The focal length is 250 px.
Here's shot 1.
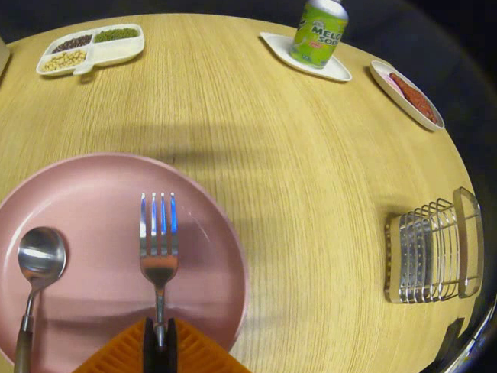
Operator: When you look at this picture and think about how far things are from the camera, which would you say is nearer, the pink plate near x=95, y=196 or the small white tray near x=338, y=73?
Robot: pink plate
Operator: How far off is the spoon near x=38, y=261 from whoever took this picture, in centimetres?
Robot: 13.2
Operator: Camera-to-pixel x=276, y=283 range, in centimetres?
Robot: 19.8
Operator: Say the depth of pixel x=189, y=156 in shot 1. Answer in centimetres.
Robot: 23.4
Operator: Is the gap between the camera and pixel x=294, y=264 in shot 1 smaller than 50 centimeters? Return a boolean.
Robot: true
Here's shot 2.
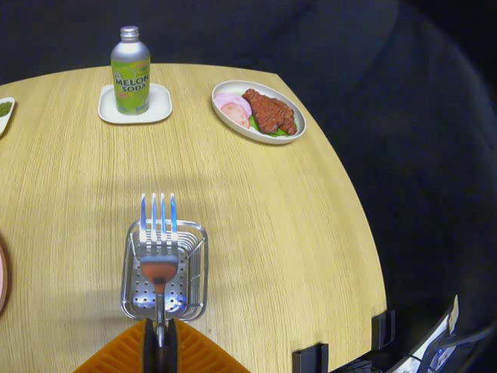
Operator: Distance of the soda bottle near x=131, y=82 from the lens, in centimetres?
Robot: 34.2
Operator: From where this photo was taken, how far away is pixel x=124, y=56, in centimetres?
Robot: 29.8
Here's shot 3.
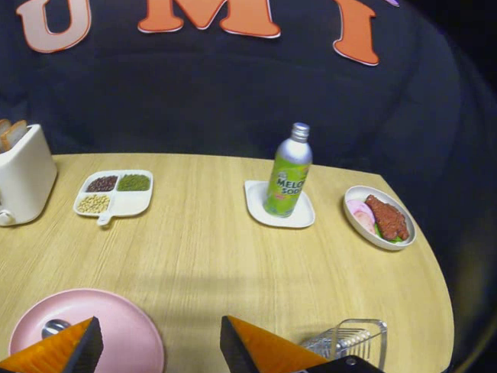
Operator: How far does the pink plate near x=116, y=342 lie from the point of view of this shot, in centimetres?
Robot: 22.1
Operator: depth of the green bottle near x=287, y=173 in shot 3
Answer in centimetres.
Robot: 43.5
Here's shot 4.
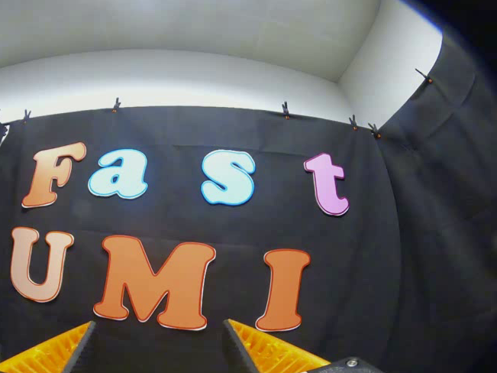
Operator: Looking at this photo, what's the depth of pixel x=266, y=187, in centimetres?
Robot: 90.4
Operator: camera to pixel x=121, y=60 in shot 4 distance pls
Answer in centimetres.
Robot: 138.4
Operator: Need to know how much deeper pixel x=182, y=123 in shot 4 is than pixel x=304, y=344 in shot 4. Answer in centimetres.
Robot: 32.2
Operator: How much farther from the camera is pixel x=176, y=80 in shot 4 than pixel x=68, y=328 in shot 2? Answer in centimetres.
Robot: 119.8
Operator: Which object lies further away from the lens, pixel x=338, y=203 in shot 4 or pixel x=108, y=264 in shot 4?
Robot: pixel x=338, y=203 in shot 4
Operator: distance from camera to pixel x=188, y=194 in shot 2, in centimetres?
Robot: 35.8
